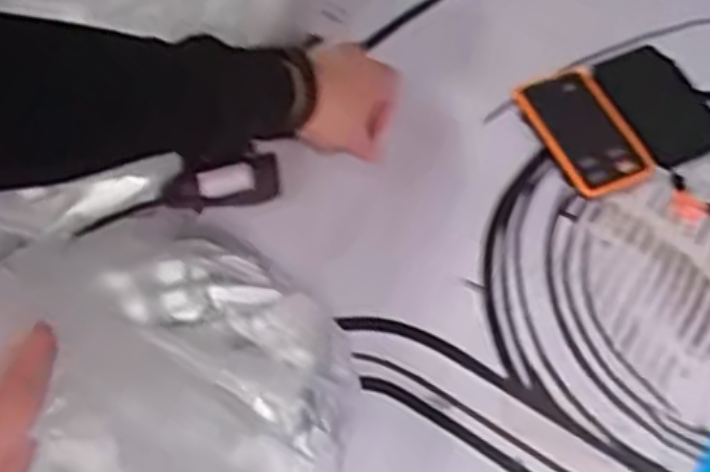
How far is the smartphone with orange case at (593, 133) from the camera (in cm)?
78.2
